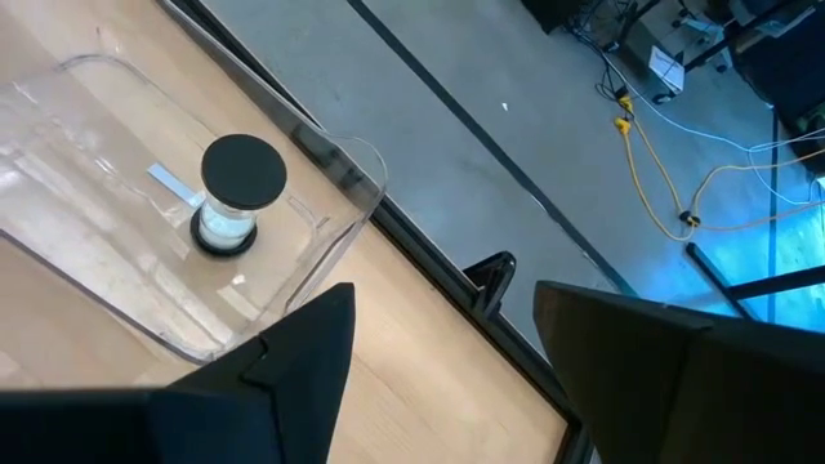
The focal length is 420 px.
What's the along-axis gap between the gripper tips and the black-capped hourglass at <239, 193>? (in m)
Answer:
0.130 m
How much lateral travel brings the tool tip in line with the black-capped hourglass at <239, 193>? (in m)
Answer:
left by 0.107 m
